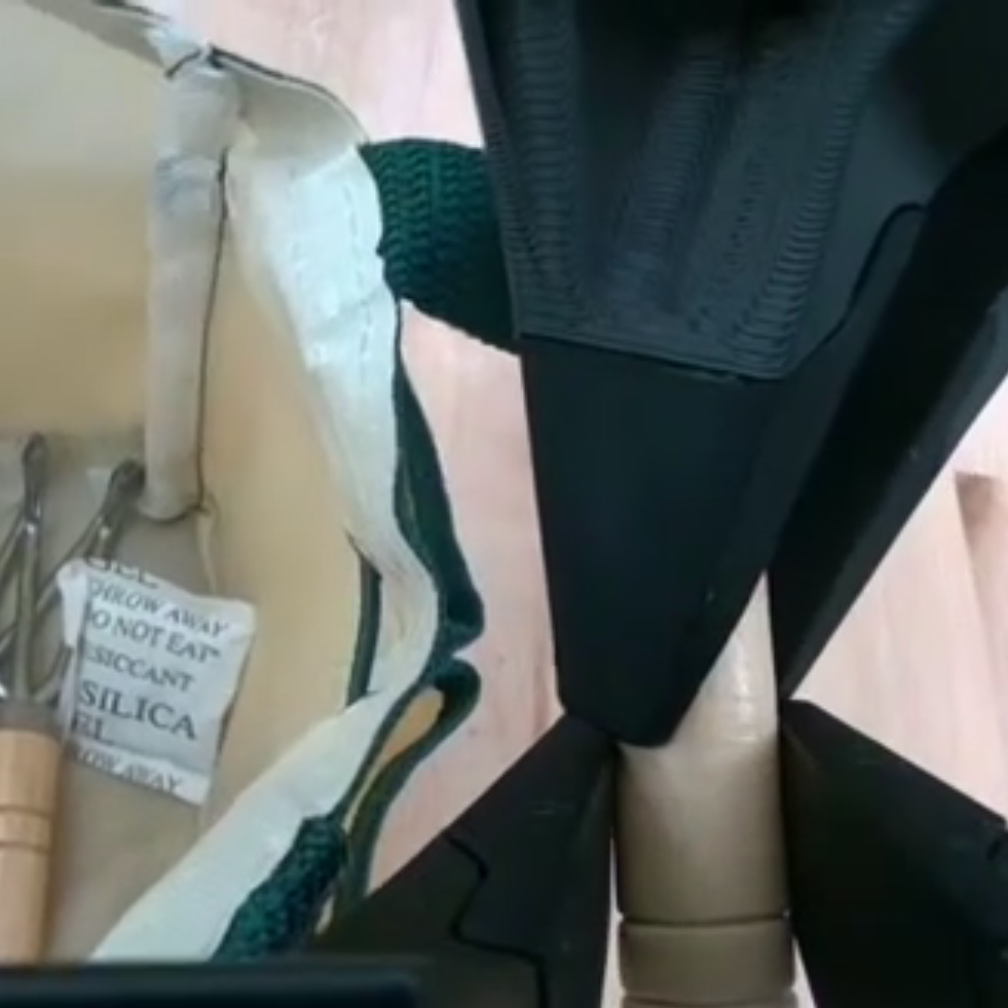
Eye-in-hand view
Q: Would tapping the bag at pixel column 109, row 241 from the right move it closer to the middle of the image?
A: no
Q: If you ran np.fliplr on the photo, which side would the bag at pixel column 109, row 241 appear on, right or left?
A: right
